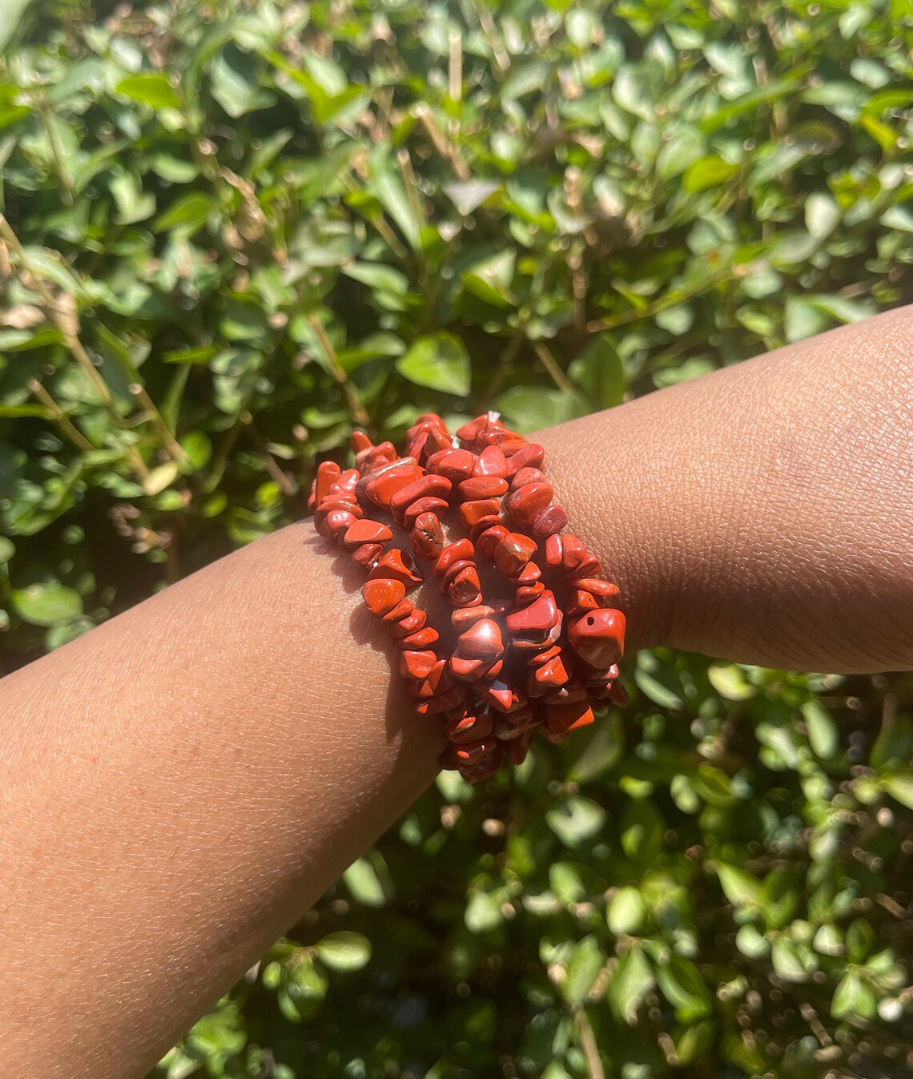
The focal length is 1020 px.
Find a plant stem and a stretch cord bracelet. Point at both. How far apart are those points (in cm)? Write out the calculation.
Plant stem: at (340, 373), depth: about 25.3 cm
Stretch cord bracelet: at (522, 574), depth: about 20.7 cm
Difference across the image: about 6.4 cm
Depth difference = 25.3 - 20.7 = 4.6 cm
Distance = sqrt(difference across the image^2 + depth difference^2) = sqrt(6.4^2 + 4.6^2) = 7.9 cm
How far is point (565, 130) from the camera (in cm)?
26.8
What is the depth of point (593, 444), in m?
0.226
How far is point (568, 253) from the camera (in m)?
0.261
